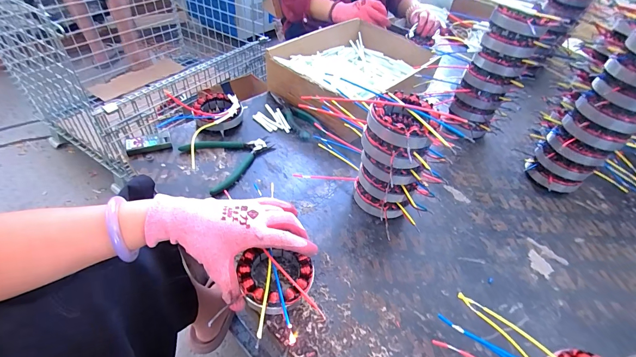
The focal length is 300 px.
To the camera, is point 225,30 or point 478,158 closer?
point 478,158

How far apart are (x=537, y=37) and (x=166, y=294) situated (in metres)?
0.70

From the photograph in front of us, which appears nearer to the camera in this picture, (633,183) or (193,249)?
(193,249)

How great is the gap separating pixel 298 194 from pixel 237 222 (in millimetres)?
157

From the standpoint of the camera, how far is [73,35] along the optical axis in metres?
1.29

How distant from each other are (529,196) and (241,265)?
0.49 m

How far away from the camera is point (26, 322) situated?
0.29 metres

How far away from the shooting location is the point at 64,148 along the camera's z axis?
1268 millimetres

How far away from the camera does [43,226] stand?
28.8cm

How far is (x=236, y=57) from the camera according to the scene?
1233 millimetres

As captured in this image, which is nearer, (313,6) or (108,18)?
(313,6)

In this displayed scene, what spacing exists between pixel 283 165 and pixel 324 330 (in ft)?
0.86

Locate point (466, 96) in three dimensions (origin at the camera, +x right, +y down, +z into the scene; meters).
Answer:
(0.280, -0.155, 0.575)

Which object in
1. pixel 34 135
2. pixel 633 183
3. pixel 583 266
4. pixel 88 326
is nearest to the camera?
pixel 88 326

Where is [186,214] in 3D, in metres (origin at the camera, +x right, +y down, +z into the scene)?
(-0.135, 0.037, 0.312)

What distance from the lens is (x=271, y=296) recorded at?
1.062 feet

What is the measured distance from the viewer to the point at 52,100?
42.55 inches

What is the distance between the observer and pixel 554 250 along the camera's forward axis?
0.45 m

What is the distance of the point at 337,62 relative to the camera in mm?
720

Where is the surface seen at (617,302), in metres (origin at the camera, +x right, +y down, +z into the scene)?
(0.387, 0.161, 0.394)

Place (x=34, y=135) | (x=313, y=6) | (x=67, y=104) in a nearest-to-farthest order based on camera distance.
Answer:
(x=313, y=6)
(x=67, y=104)
(x=34, y=135)

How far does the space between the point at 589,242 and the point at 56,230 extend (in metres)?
0.68

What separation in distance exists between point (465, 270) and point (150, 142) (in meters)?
0.51
